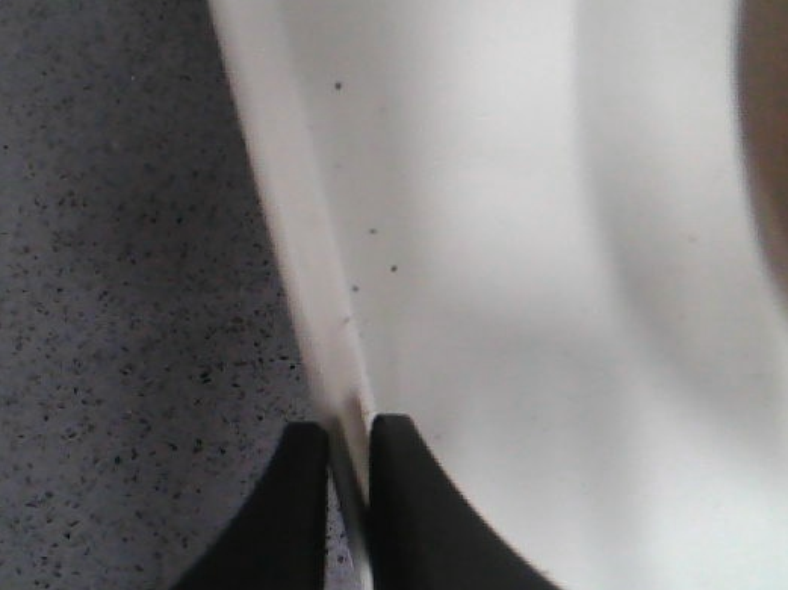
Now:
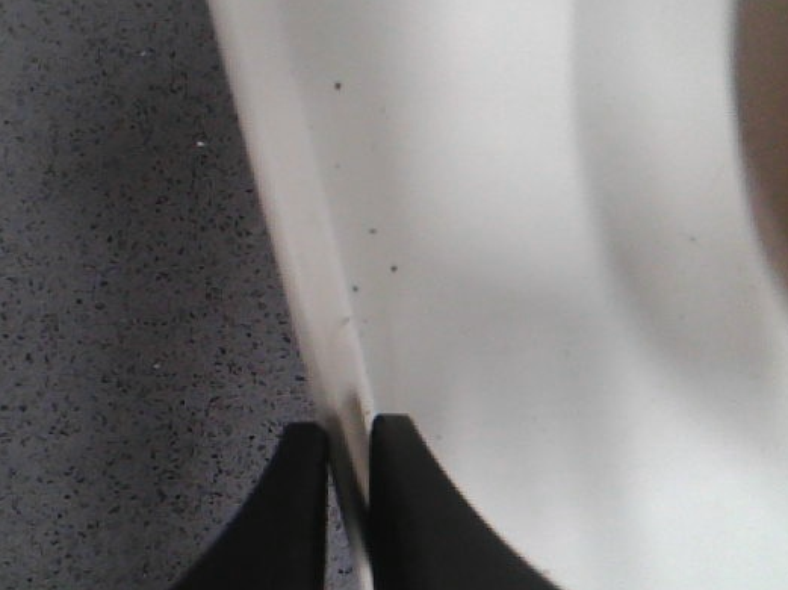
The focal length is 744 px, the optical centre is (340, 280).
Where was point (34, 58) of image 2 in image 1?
out of view
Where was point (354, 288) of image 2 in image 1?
moved
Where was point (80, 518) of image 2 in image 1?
[57, 94]
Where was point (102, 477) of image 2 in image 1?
[78, 58]
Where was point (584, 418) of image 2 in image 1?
out of view
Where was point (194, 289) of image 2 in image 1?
out of view
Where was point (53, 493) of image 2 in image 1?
[31, 71]
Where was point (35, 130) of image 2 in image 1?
out of view
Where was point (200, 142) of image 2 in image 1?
out of view
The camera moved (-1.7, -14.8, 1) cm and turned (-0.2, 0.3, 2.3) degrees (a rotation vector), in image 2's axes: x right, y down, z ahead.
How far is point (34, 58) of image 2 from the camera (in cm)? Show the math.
In image 1: out of view, so can't triangulate
Estimated depth ≈ 28.3 cm
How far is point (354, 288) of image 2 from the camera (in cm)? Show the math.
In image 1: it moved, so can't triangulate
Estimated depth ≈ 13.5 cm
